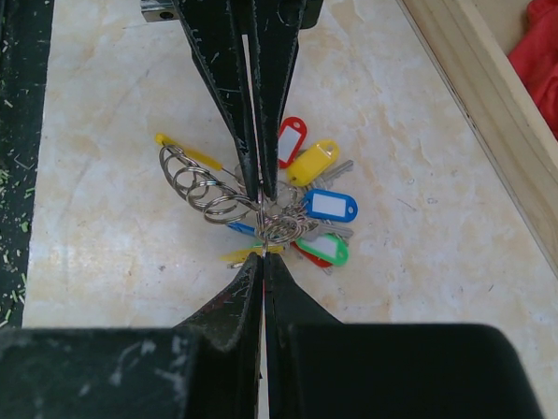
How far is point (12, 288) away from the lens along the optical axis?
0.804 feet

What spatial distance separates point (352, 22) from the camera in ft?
1.114

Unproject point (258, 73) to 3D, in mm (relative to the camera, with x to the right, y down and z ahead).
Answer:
(-7, -47, 125)

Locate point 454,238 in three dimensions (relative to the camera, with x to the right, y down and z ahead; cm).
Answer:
(15.3, 2.6, 31.8)

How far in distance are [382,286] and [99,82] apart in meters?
0.269

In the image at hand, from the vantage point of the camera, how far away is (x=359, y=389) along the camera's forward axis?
31 mm

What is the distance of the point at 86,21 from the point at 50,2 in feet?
0.143

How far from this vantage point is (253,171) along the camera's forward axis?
15.1 cm

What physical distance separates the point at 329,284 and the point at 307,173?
0.087 meters

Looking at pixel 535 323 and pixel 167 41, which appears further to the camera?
pixel 535 323

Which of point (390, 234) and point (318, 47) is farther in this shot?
point (318, 47)

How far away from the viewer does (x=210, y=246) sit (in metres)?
0.267

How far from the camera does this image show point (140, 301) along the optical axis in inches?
9.78

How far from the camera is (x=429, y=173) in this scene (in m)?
0.326

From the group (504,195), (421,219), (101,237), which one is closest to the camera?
(101,237)

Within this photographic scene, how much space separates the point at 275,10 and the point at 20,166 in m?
0.241

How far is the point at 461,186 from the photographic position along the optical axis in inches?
13.04

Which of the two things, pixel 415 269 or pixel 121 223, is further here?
pixel 415 269

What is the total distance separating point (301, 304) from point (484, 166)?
32.0 centimetres

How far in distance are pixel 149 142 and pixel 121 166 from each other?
0.027 metres

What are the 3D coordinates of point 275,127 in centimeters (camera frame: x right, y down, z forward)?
(-0.1, -3.1, 14.0)

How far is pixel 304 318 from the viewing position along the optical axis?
0.082 metres

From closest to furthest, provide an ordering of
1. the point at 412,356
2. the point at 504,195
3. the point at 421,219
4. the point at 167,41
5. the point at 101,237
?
the point at 412,356, the point at 101,237, the point at 167,41, the point at 421,219, the point at 504,195
